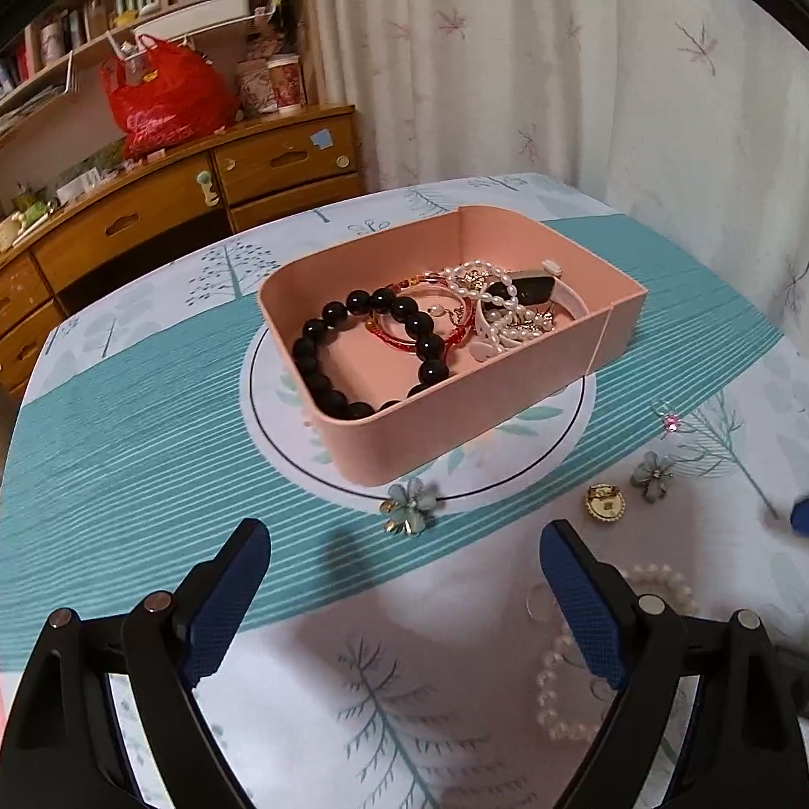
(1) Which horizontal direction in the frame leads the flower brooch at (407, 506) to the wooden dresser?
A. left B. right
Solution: A.
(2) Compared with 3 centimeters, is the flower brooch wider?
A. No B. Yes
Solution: A.
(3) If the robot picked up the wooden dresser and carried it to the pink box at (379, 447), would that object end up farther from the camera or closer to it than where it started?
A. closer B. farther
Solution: A.
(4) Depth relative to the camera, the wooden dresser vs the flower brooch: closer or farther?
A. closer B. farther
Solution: B.
